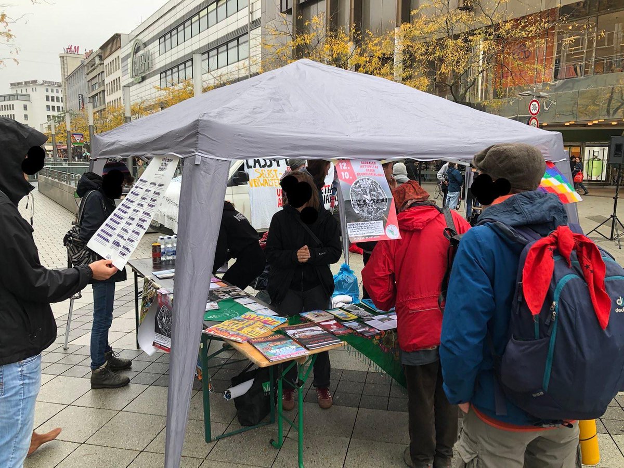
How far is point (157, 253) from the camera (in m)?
4.566
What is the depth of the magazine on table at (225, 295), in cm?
381.8
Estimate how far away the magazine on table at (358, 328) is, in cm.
312.3
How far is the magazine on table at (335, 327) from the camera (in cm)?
313.1
